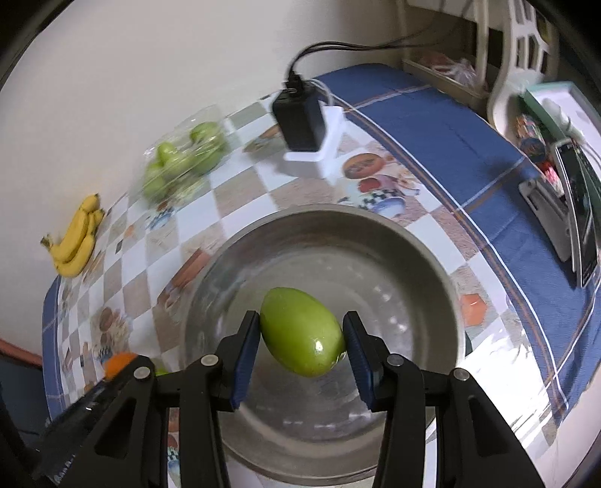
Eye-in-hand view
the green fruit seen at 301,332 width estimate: 3.4 centimetres
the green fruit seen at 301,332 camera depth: 9.7 centimetres
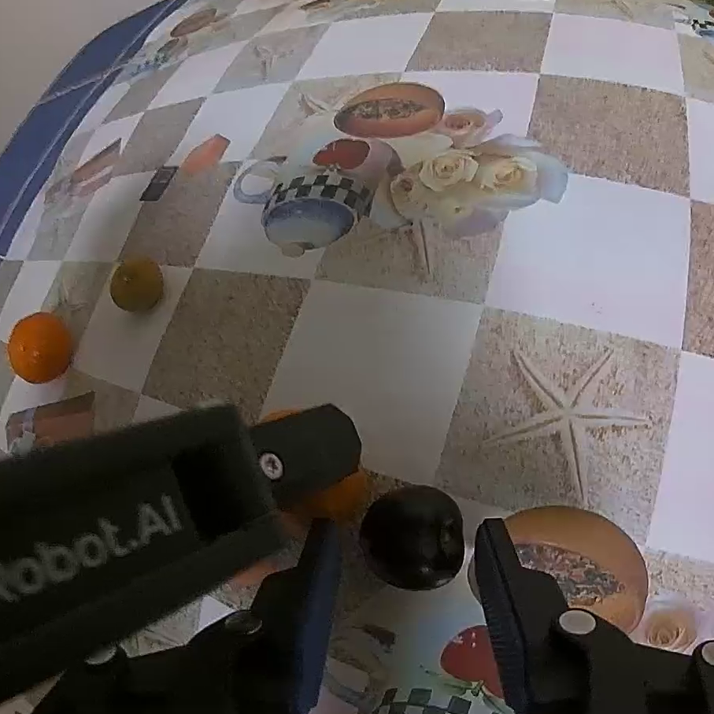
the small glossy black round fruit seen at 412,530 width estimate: 2.7 centimetres
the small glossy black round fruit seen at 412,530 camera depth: 12.2 centimetres
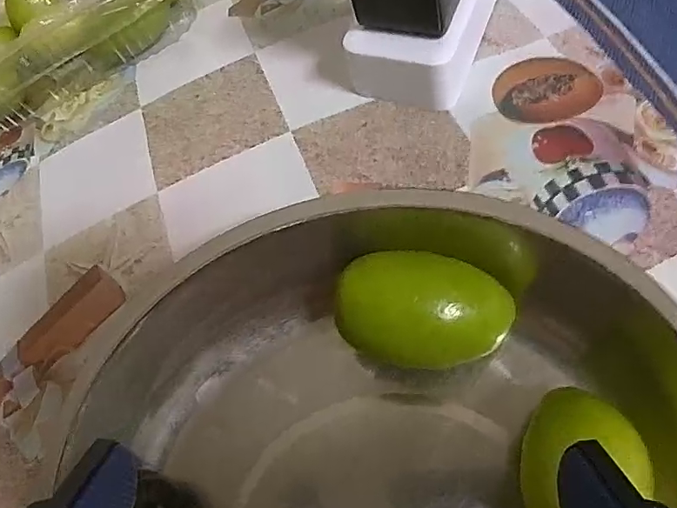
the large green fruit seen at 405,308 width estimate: 3.6 centimetres
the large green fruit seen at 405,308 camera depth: 15.8 centimetres
